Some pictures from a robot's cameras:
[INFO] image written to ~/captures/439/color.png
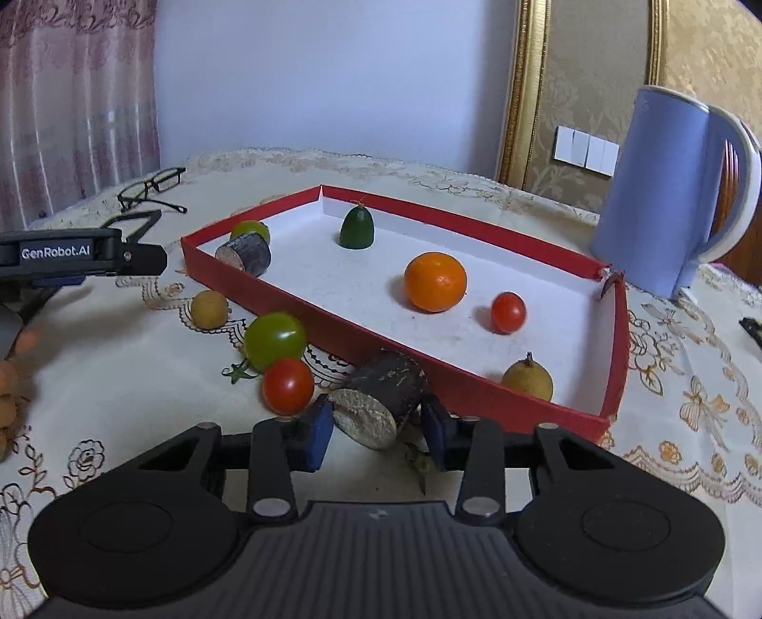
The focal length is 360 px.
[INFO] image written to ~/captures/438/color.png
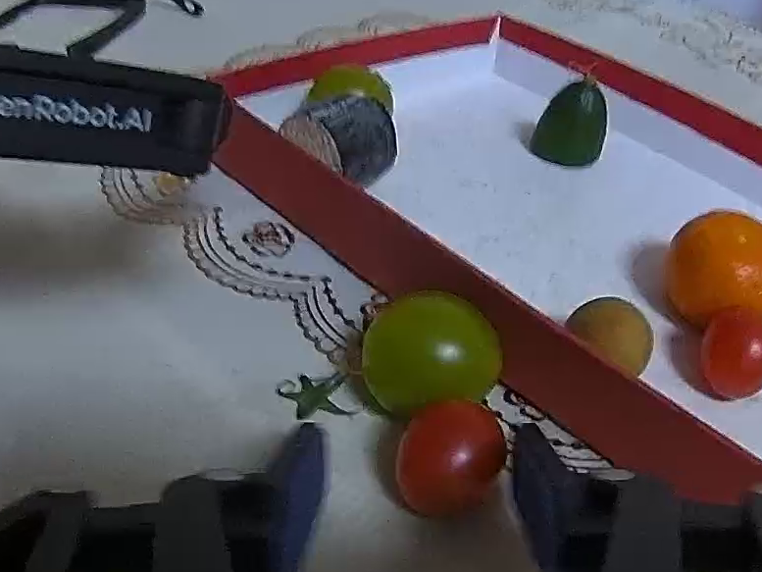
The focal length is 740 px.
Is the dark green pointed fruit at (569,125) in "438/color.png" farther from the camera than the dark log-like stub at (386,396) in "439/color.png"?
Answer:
yes
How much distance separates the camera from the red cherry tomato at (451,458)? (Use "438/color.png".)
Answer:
around 6.2 inches
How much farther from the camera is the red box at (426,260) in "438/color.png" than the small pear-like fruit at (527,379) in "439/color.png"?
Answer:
1.6 inches
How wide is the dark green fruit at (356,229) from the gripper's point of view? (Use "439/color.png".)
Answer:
around 1.2 inches
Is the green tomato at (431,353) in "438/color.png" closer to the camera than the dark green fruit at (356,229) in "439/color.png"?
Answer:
yes
